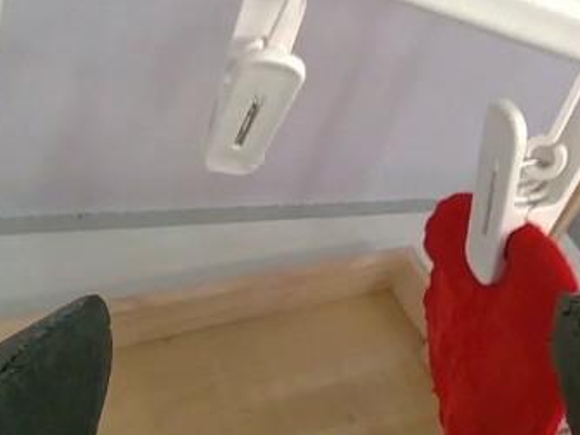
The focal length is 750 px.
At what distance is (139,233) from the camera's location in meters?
0.724

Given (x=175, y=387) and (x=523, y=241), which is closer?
(x=523, y=241)

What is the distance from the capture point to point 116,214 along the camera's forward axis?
0.735m

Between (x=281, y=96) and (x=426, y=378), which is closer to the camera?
(x=281, y=96)

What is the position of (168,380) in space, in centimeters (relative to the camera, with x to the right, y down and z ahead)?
(-9.8, 13.2, 61.1)

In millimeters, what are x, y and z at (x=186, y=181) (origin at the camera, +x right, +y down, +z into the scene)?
(-102, -36, 745)

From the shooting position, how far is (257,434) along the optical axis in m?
0.601

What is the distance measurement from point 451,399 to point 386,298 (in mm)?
545

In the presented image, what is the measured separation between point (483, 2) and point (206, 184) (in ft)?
2.030

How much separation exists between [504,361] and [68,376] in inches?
4.52

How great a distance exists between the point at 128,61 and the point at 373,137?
0.290 metres

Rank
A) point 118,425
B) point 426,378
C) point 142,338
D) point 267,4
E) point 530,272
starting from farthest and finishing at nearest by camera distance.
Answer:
1. point 426,378
2. point 142,338
3. point 118,425
4. point 530,272
5. point 267,4

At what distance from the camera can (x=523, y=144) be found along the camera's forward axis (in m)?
0.181

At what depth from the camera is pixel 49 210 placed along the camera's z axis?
0.706m

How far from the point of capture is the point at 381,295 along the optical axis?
2.468 ft

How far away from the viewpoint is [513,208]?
18.7cm

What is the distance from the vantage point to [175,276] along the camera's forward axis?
0.699 meters

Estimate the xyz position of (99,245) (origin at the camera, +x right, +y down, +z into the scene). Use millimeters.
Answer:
(-175, 25, 699)

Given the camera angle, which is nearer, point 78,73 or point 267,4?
point 267,4

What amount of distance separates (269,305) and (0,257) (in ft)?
0.774

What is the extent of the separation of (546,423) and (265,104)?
10.4cm

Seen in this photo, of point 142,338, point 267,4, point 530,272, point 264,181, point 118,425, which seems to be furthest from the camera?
point 264,181

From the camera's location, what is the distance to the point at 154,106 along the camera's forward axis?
0.666 metres
